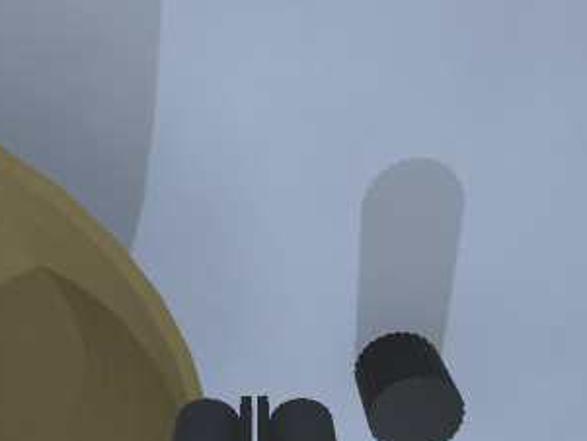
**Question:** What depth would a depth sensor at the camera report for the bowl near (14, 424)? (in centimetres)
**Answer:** 15.0

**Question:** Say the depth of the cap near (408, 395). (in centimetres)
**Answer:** 13.7

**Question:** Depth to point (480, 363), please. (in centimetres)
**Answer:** 15.8

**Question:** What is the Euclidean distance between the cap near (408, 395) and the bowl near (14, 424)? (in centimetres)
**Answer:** 9.9

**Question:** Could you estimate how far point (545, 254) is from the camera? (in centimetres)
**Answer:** 14.9

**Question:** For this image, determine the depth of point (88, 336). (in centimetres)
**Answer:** 14.1

